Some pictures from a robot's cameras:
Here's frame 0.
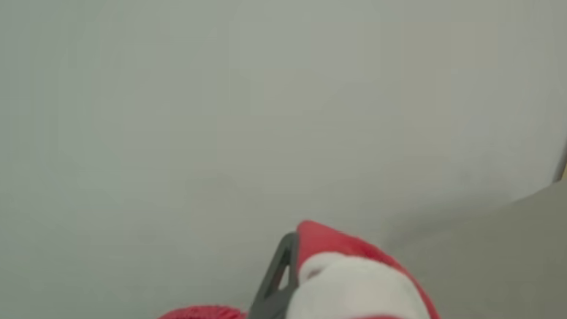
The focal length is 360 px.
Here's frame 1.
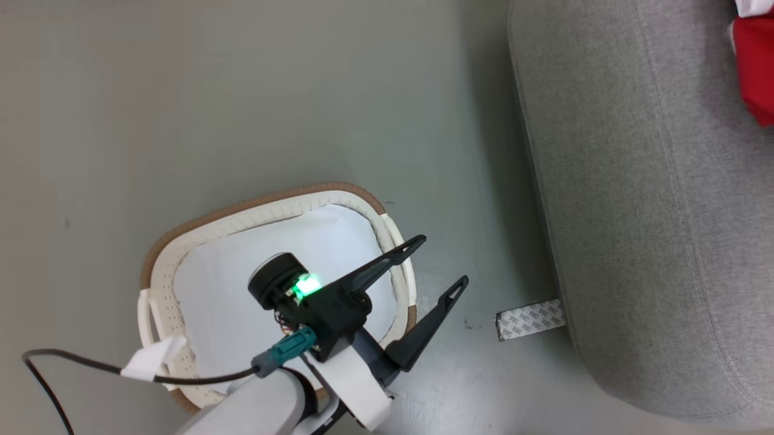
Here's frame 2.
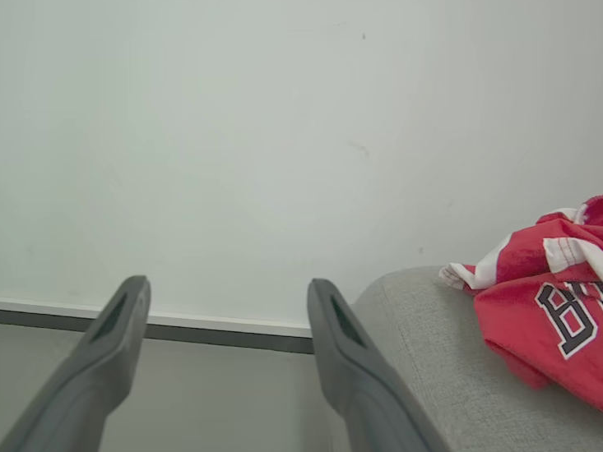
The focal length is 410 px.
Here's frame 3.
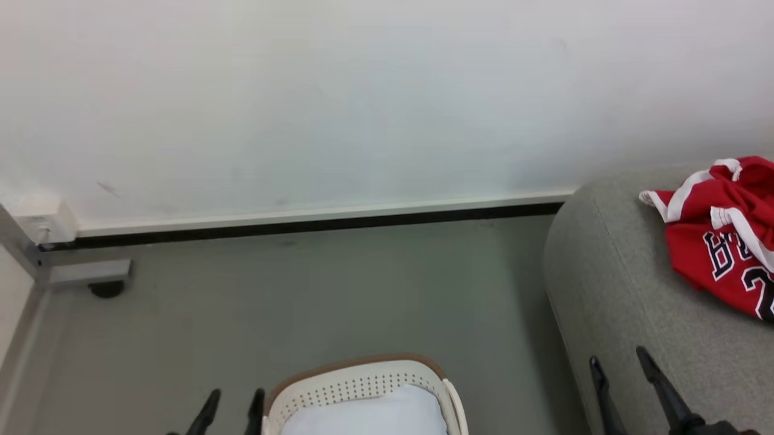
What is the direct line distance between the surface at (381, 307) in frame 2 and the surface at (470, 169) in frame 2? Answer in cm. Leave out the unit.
35.2
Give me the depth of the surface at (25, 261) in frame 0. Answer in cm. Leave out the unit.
43.2
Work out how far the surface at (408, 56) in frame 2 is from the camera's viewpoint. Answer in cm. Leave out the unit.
64.1
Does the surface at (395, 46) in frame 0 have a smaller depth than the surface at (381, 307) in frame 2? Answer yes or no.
no
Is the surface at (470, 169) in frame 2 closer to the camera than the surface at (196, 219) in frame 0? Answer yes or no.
no
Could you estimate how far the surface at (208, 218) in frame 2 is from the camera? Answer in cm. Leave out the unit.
72.5
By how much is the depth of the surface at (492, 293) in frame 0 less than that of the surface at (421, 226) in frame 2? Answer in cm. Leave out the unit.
44.9
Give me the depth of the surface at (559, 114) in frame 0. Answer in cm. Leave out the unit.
81.5
